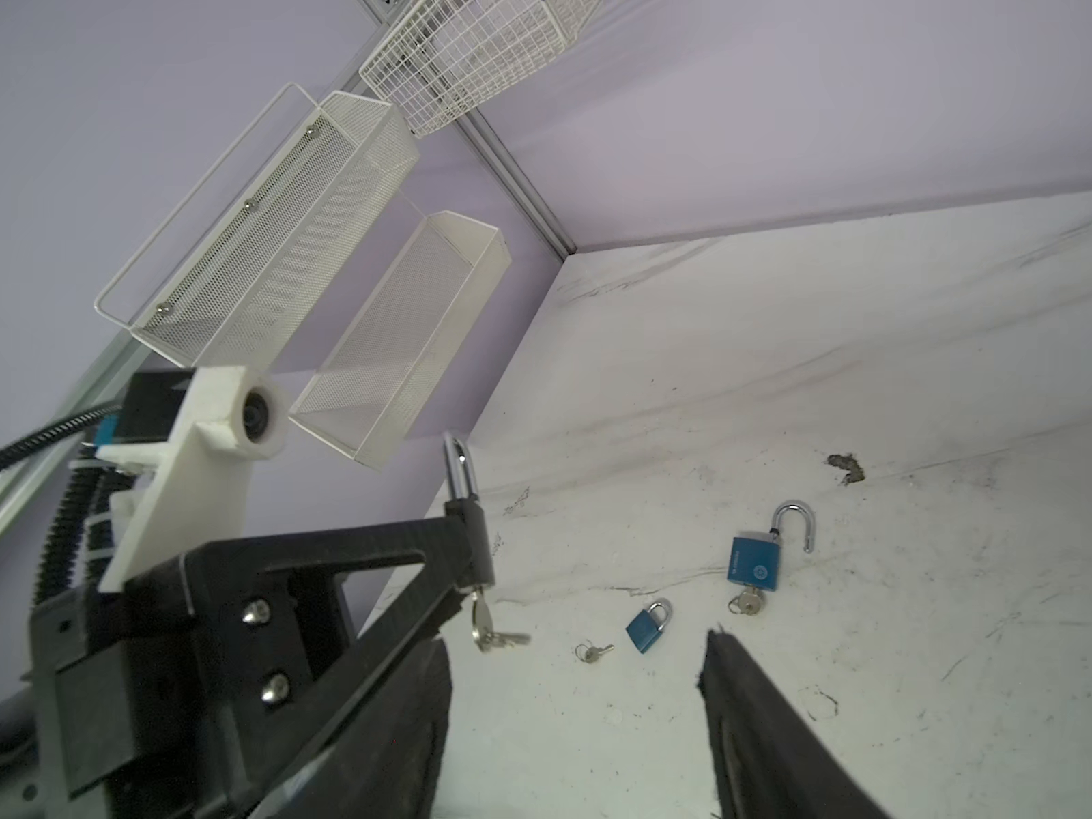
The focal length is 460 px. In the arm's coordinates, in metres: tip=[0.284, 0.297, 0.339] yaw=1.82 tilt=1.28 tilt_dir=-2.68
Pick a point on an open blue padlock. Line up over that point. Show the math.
Open blue padlock: at (755, 562)
Spot straight below the gripper: (863, 779)
Gap right in the image: about -0.025 m
Gap up in the image: about 0.132 m
Image right, in the arm's axes = (cos(yaw), sin(yaw)) = (cos(1.82), sin(1.82)) = (-0.247, 0.969)
Image up, in the arm's axes = (-sin(yaw), cos(yaw)) = (-0.969, -0.247)
Move = gap right * image right + gap up * image up = -0.025 * (-0.247, 0.969) + 0.132 * (-0.969, -0.247) = (-0.122, -0.057) m
Goal = tip + move = (0.284, 0.297) + (-0.122, -0.057) = (0.162, 0.240) m
Length of the move = sqrt((-0.122)^2 + (-0.057)^2) = 0.135 m
Lined up before moving (within 0.02 m)? 0.135 >= 0.02, so no
